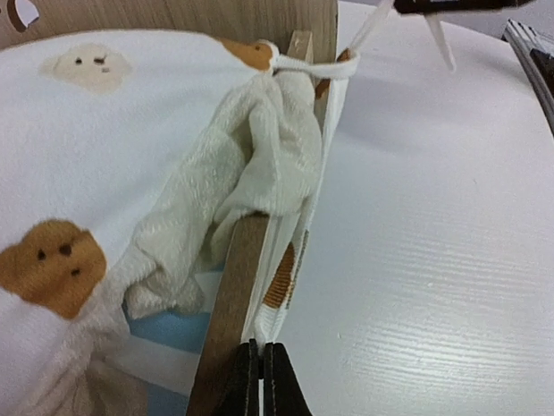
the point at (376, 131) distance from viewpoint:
11.7 in
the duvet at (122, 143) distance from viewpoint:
3.8 in
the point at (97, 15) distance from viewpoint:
7.3 in
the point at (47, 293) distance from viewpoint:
2.9 in
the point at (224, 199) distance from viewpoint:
4.7 in
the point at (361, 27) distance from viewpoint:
16.3 in
